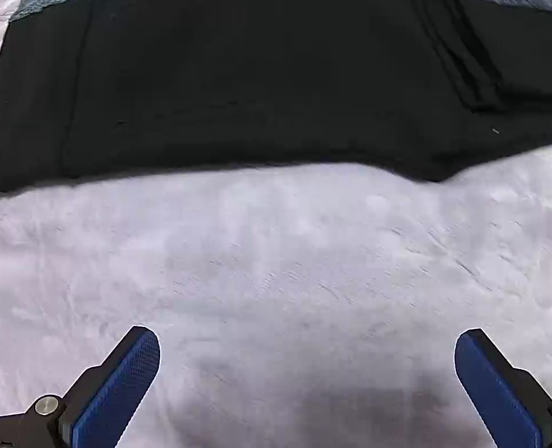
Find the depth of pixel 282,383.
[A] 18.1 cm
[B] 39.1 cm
[A] 18.1 cm
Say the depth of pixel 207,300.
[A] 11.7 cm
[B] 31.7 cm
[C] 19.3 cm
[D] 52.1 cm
[C] 19.3 cm
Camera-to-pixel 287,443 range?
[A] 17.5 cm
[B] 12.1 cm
[A] 17.5 cm
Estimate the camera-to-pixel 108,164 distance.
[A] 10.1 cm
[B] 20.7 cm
[B] 20.7 cm
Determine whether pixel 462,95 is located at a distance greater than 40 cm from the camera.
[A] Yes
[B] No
[B] No
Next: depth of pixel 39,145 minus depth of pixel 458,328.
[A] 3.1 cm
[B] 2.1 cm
[A] 3.1 cm
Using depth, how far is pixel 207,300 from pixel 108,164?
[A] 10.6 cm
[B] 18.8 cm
[A] 10.6 cm
